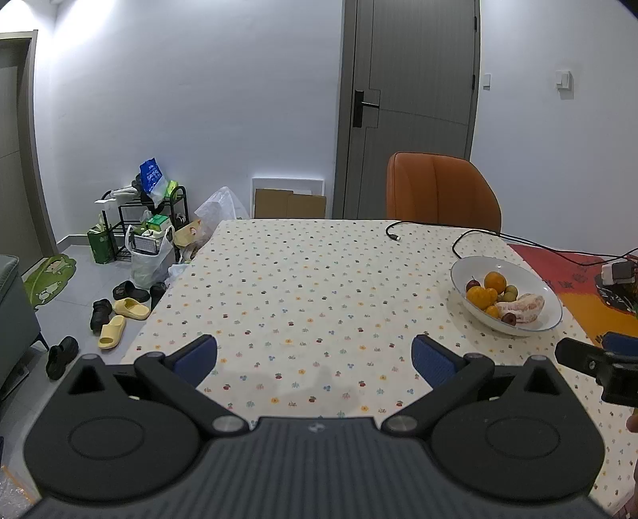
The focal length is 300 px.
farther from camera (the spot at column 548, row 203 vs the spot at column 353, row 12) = spot at column 353, row 12
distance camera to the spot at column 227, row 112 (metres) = 1.60
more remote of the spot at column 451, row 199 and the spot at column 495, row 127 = spot at column 495, row 127
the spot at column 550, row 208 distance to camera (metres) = 0.98
